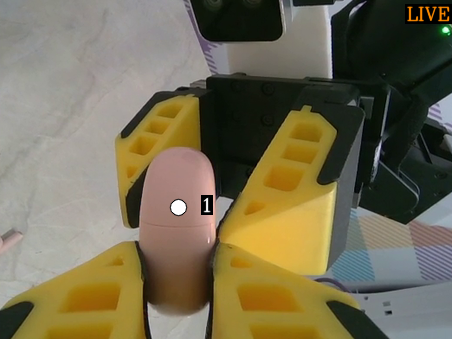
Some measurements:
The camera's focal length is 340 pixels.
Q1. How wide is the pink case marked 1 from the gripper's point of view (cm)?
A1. 1.9

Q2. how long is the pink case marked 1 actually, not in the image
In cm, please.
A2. 4.2

